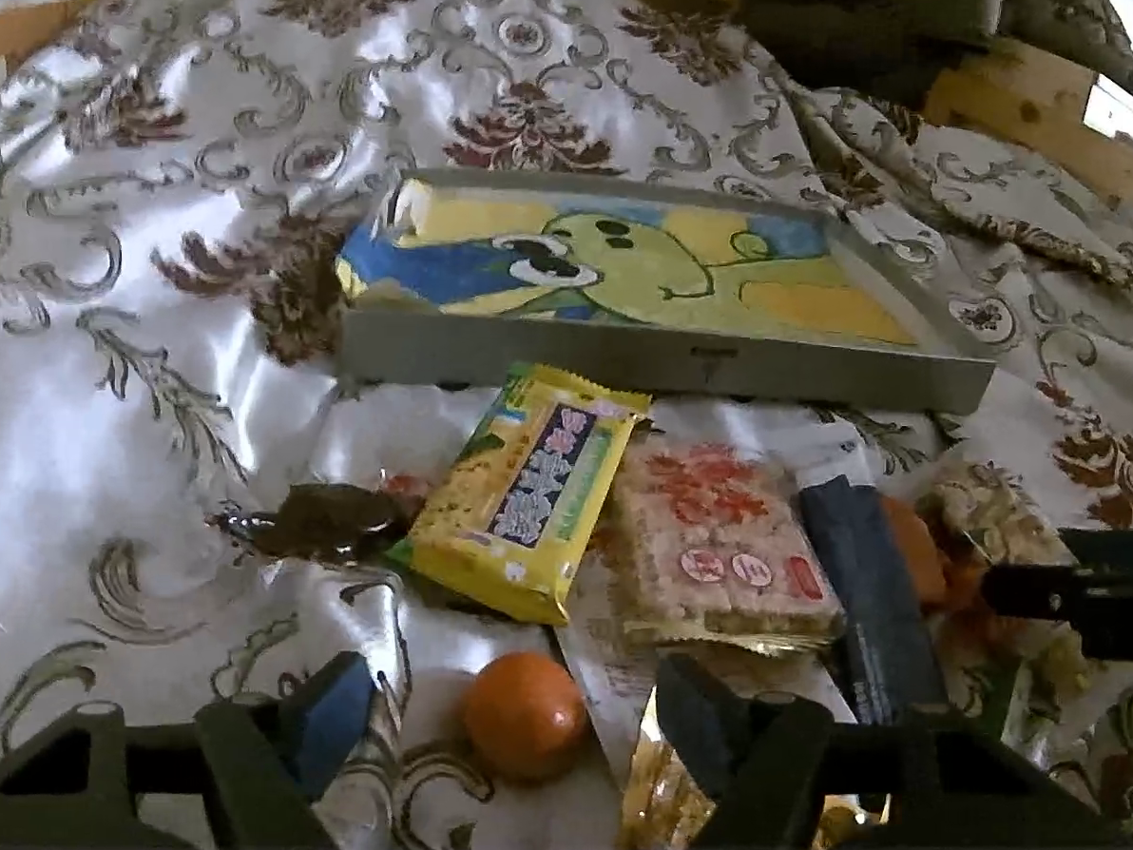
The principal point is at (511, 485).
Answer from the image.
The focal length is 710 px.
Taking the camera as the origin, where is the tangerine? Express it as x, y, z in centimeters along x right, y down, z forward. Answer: (0.3, 5.5, 17.3)
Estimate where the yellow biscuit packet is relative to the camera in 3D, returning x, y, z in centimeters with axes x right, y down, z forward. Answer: (0.5, 0.2, 23.2)
